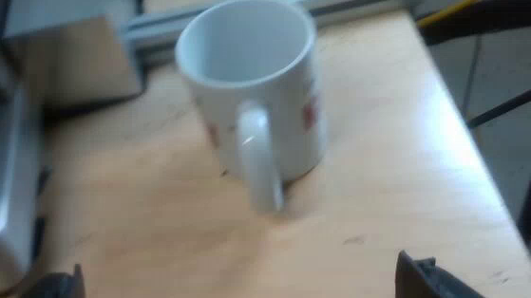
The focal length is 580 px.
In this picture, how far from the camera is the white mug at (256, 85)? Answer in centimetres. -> around 30.8 centimetres
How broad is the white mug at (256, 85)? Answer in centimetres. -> around 7.0 centimetres
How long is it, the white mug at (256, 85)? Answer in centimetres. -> around 11.7 centimetres
